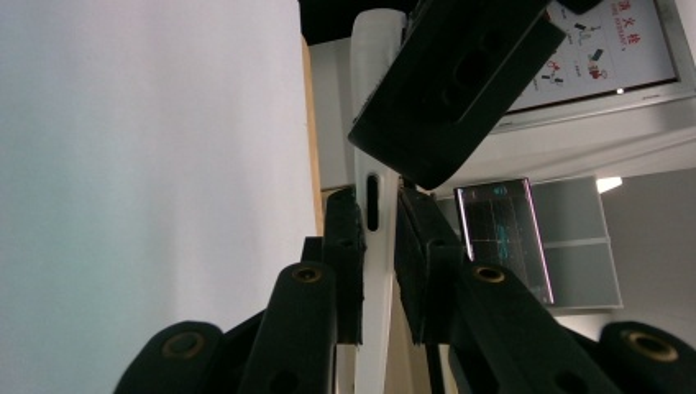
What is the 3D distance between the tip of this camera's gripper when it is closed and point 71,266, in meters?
0.135

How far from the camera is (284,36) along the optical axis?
450 millimetres

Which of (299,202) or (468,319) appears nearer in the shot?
(468,319)

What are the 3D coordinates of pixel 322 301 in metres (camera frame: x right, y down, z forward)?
(-0.004, 0.018, 0.063)

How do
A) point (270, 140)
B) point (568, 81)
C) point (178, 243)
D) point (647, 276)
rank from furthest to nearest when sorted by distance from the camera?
point (647, 276), point (568, 81), point (270, 140), point (178, 243)

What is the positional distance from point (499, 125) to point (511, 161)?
0.160 meters

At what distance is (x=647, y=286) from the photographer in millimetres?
2320

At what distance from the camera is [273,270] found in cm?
32.9

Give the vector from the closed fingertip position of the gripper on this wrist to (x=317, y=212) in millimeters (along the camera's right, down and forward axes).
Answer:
(-53, 17, 421)

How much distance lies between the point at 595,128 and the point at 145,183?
155.1cm

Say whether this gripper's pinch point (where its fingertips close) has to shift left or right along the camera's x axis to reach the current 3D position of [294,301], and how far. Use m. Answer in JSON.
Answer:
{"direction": "left", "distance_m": 0.018}

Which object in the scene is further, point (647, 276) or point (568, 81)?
point (647, 276)

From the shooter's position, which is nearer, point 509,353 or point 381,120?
point 509,353

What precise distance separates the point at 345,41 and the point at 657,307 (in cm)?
256.6

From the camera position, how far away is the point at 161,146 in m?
0.214

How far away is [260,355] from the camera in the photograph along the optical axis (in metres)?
0.051

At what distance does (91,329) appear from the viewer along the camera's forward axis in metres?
0.155

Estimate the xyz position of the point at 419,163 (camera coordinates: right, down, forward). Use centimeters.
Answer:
(1.5, -0.7, 7.6)

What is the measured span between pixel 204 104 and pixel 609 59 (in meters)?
1.610

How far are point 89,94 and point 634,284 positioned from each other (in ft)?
9.961

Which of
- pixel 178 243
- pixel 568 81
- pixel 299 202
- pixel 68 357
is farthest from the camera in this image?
pixel 568 81

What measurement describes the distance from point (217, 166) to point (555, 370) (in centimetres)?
25.7

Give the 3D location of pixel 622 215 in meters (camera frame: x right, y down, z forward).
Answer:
(1.865, 0.129, 2.391)

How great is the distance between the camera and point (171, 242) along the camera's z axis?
21.0 centimetres

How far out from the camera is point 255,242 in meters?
0.306

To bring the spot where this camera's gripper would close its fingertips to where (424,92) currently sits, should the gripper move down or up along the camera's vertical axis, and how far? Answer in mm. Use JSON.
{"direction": "up", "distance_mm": 27}

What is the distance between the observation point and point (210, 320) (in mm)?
234
